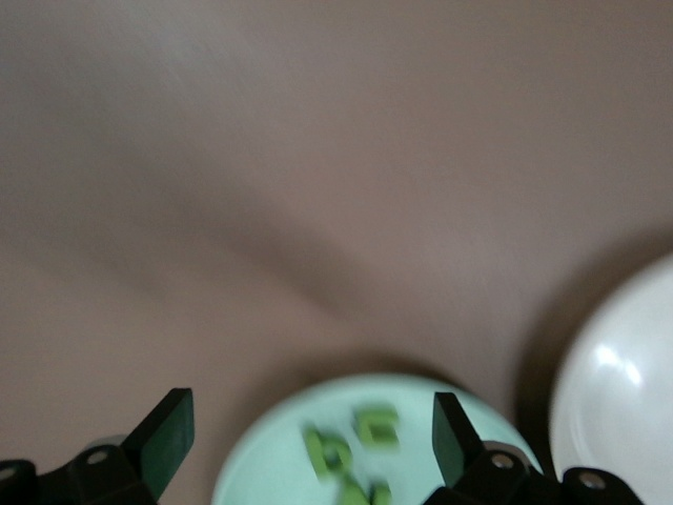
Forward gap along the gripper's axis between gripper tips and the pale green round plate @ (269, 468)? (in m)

Around 0.072 metres

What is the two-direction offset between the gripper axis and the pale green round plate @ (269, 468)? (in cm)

3.2 centimetres to the left; 7.1 centimetres down

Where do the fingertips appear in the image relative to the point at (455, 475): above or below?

Above

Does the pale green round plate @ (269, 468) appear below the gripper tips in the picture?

Yes

